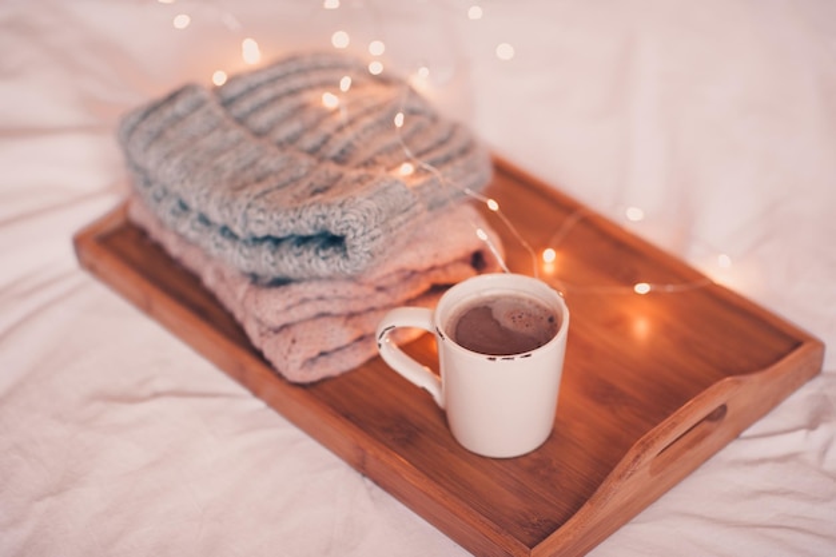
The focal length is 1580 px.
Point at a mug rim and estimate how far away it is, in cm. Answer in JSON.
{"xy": [501, 278], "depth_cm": 99.5}
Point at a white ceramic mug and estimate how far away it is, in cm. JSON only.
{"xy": [486, 380], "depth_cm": 94.6}
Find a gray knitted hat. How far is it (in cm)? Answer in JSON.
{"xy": [298, 166], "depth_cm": 108.5}
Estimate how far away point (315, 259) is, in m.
1.022
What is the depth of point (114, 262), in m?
1.154
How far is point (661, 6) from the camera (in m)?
1.247
